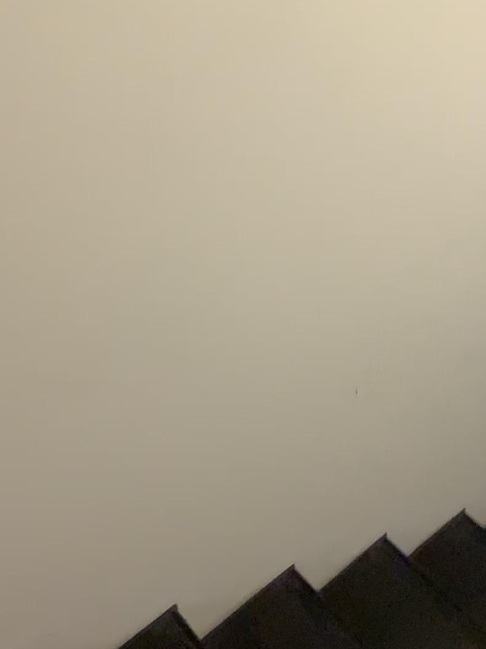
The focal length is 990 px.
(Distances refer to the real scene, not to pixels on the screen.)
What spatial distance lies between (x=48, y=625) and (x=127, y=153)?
34.0 inches

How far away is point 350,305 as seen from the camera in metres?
1.84

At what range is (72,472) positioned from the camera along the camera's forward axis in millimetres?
1587

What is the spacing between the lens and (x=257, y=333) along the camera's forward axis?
5.61ft

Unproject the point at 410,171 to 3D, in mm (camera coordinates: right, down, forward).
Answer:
(301, -274, 1750)

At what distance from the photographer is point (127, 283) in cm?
145

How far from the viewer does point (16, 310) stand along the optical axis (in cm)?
135

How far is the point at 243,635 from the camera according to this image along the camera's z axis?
2.08m

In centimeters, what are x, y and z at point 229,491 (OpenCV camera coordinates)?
(-2, 31, 190)

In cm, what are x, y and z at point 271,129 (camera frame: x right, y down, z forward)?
(4, -29, 148)

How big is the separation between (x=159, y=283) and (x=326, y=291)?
1.29 ft

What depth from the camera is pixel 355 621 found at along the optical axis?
2236mm

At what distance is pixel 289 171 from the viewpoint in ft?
5.09

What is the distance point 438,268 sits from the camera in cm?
197
